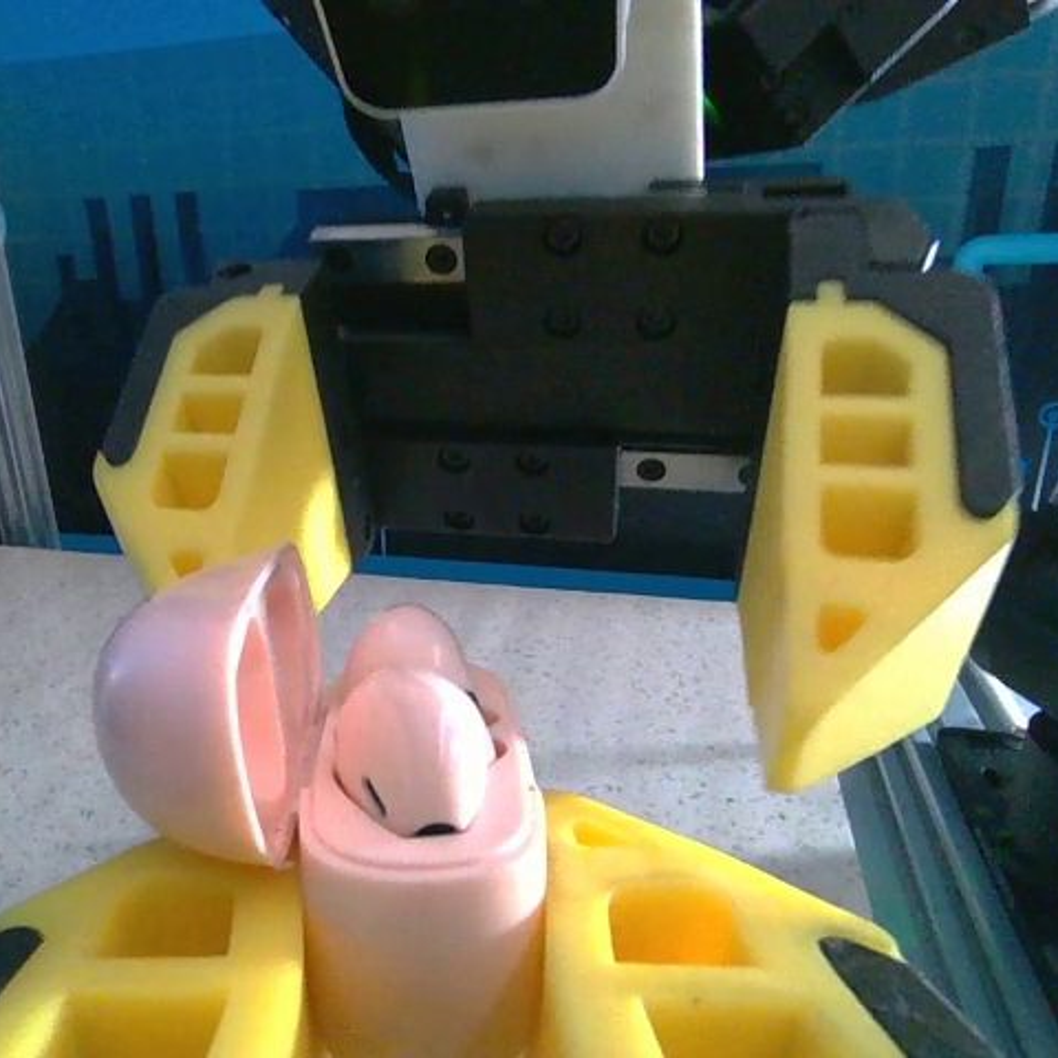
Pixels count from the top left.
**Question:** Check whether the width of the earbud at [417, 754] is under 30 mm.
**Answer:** Yes.

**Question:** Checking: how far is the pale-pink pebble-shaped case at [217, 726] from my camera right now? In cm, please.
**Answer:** 6.3 cm.

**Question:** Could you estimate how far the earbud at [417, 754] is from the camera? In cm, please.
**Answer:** 6.6 cm.

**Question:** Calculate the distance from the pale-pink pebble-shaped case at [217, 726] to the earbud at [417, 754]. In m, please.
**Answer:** 0.015 m.

